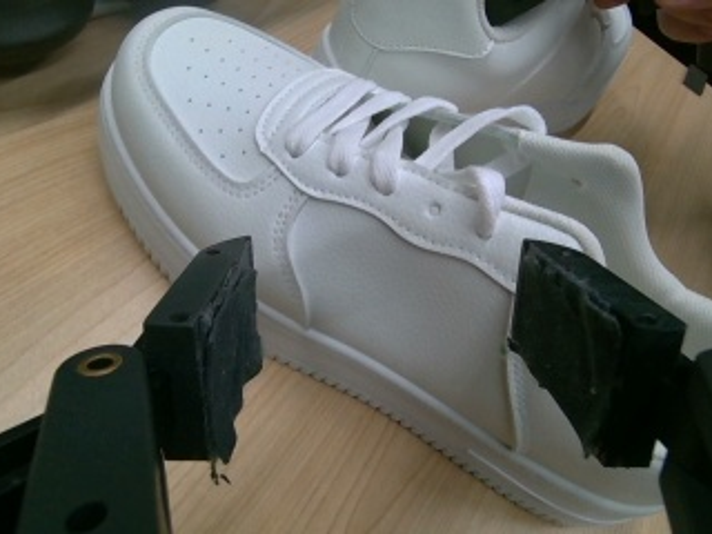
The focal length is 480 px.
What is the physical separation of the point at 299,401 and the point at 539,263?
119 mm

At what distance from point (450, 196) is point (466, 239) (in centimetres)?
1.3

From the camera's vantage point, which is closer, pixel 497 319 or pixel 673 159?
pixel 497 319

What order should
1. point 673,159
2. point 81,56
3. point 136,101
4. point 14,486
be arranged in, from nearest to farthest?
point 14,486
point 136,101
point 81,56
point 673,159

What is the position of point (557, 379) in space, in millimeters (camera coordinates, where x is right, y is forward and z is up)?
(37, 89, -21)

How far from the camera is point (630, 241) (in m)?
0.165

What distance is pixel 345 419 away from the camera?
0.620ft

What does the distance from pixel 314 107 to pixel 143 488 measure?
0.140 m

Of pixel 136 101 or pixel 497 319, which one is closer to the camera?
pixel 497 319

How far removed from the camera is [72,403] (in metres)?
0.060

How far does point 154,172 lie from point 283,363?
3.38 inches

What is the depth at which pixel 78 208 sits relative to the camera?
19.0 cm

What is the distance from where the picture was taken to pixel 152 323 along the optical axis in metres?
0.069

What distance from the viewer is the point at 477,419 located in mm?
164

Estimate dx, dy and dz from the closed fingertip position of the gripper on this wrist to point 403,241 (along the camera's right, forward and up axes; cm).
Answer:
(0.9, 3.5, 1.0)

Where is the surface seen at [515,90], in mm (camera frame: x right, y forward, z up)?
(82, 252, 92)

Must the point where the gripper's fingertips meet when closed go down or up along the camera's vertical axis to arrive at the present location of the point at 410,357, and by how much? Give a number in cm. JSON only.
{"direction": "down", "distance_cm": 2.8}

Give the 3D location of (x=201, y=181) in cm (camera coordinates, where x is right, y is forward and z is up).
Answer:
(-5.2, 16.0, 2.9)

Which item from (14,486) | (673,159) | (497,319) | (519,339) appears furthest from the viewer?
(673,159)

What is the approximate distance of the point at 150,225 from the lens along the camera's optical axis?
17.7cm

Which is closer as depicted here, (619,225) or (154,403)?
(154,403)

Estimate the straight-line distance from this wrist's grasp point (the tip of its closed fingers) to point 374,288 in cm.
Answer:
4.3

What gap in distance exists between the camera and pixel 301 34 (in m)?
0.294

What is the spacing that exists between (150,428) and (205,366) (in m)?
0.016

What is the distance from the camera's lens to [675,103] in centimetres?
43.3

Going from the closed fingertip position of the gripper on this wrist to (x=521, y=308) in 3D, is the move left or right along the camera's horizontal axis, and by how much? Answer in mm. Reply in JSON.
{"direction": "right", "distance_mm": 29}

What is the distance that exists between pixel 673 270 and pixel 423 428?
22.5cm
